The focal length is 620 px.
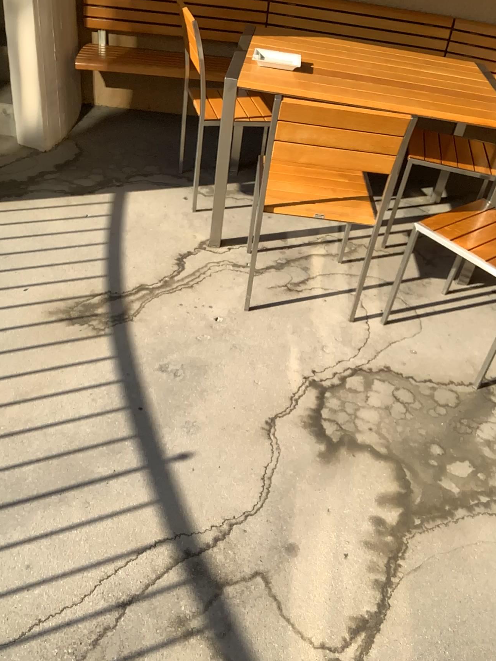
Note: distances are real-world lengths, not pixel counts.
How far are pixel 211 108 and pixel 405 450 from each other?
5.92 ft

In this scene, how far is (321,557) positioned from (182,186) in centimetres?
220

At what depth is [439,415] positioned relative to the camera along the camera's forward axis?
2144mm

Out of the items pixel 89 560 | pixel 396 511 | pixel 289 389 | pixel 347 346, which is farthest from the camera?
pixel 347 346

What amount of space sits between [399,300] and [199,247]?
36.3 inches

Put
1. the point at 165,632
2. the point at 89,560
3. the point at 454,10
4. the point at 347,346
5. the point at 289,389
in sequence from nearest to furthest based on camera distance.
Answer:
the point at 165,632 < the point at 89,560 < the point at 289,389 < the point at 347,346 < the point at 454,10

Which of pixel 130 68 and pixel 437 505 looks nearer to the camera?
pixel 437 505

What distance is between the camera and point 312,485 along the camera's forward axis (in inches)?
72.6

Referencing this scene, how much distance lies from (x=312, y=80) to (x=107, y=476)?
1741mm

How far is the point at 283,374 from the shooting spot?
7.27 feet

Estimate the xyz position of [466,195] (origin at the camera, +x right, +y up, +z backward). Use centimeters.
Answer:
(126, 78, -356)

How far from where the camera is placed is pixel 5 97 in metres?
3.71

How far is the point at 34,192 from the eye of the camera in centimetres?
304

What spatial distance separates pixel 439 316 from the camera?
2624 millimetres

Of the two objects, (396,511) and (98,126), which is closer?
(396,511)

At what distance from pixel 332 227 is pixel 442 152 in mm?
655

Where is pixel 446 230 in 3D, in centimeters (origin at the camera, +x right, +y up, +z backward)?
(73, 37, -228)

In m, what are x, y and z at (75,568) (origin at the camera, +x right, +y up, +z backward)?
(-0.43, -0.60, -1.54)

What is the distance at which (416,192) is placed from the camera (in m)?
3.44

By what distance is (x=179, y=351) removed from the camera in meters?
2.24

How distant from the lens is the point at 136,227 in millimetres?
2899

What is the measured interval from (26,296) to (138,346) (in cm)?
51

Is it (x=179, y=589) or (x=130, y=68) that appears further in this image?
(x=130, y=68)
